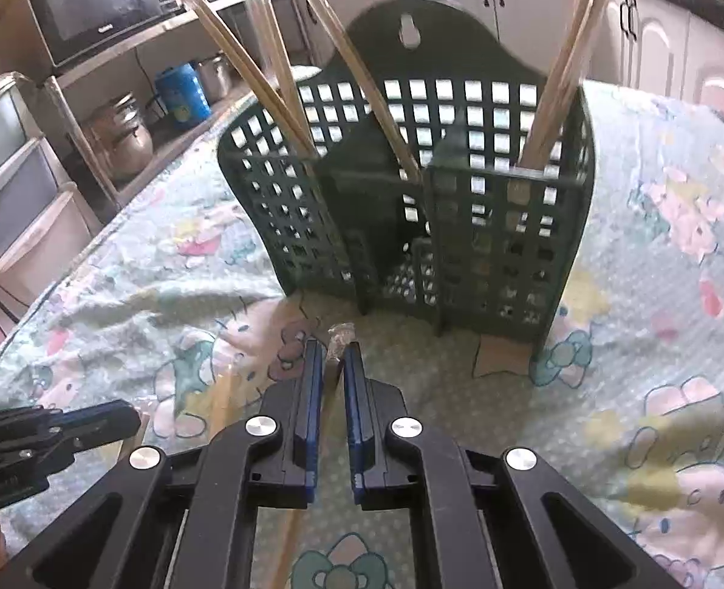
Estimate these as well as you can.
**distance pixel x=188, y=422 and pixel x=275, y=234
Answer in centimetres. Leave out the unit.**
12.7

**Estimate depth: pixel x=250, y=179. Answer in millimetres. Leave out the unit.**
184

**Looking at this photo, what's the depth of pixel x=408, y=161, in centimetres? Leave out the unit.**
19.7

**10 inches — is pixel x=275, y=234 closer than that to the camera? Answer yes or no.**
Yes

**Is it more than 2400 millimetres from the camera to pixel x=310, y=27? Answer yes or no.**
No

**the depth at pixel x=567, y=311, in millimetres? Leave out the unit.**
197

